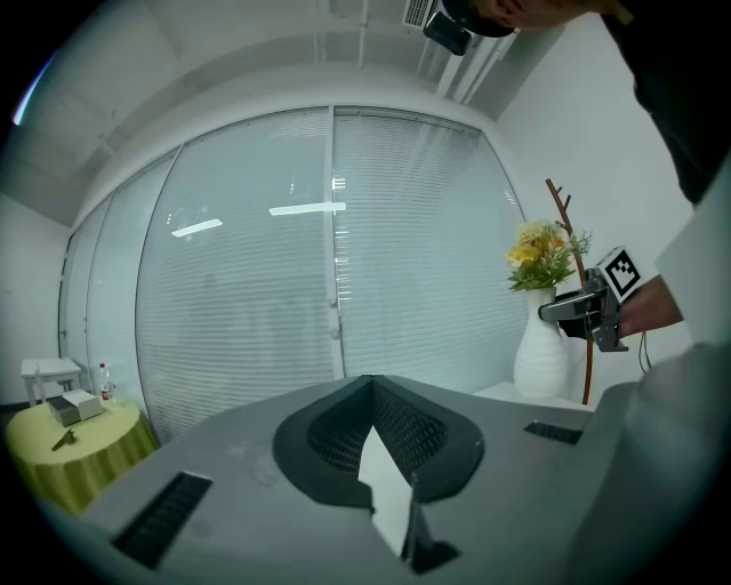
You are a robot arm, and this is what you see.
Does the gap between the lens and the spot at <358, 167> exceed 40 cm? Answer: Yes.
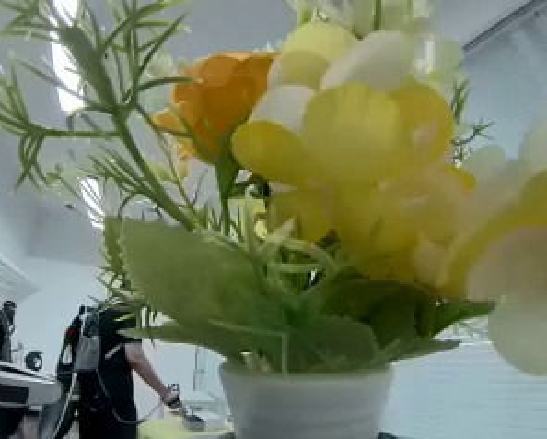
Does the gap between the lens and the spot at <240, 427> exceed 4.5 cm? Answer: Yes.
